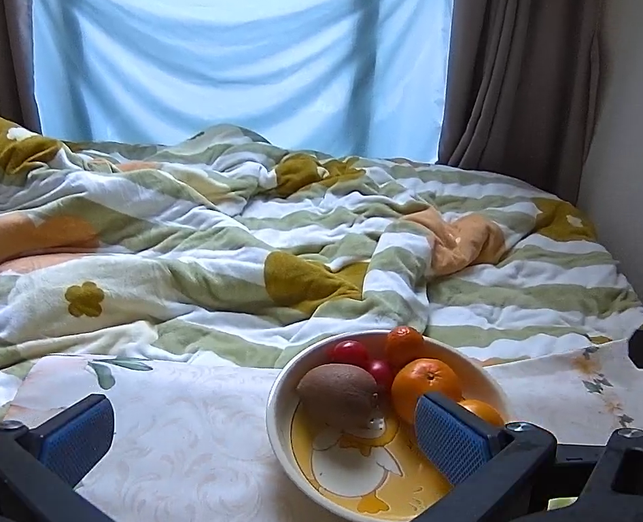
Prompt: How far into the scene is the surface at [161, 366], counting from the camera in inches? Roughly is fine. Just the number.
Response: 18

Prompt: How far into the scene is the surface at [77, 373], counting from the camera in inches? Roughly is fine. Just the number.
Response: 16

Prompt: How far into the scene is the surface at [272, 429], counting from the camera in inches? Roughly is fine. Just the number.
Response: 14

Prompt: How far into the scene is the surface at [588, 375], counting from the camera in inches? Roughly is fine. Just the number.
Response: 19

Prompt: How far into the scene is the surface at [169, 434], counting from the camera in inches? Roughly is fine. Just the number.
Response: 15

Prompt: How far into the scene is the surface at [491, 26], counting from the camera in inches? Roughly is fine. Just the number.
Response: 50

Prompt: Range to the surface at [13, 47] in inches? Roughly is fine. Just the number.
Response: 46

